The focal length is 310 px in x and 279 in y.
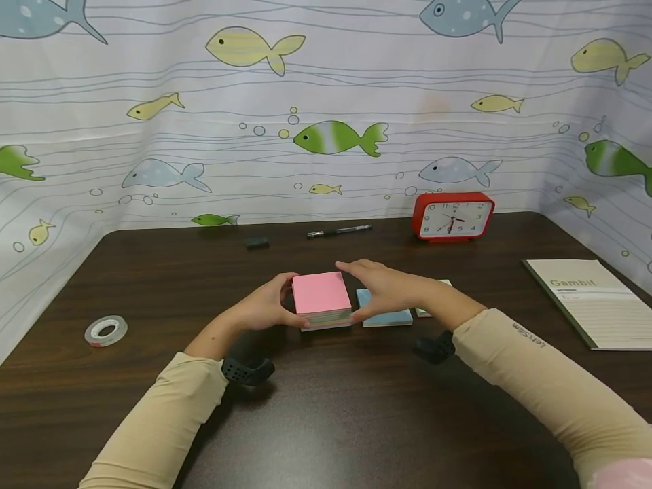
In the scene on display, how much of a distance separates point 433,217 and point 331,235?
0.702 feet

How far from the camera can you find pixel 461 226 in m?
0.66

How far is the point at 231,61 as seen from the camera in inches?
18.53

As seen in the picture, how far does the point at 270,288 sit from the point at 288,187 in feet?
0.97

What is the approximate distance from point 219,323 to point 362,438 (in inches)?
8.63

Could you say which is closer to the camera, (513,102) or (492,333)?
(492,333)

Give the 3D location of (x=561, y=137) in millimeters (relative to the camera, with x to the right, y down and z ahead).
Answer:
(474, -239, 640)

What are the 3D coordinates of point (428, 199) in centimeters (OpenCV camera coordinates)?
(19.9, -9.7, 61.1)

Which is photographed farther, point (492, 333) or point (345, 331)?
point (345, 331)

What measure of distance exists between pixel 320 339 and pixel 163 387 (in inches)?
8.44

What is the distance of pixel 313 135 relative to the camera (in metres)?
0.57

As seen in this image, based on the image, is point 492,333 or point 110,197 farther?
point 110,197

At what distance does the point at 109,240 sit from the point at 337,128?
532 millimetres

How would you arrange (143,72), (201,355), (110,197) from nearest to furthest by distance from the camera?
(201,355) < (143,72) < (110,197)

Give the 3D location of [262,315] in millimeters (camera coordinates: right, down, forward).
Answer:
(-79, 98, 392)

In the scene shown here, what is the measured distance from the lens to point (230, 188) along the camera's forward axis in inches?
24.88

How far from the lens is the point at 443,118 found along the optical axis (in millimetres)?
581

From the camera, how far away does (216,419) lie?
0.37 meters

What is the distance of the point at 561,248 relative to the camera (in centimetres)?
68.0

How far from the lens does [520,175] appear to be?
0.70 m

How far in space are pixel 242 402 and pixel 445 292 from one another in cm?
28.3

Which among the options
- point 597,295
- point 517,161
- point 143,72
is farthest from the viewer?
point 517,161

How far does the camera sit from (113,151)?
1.696 ft
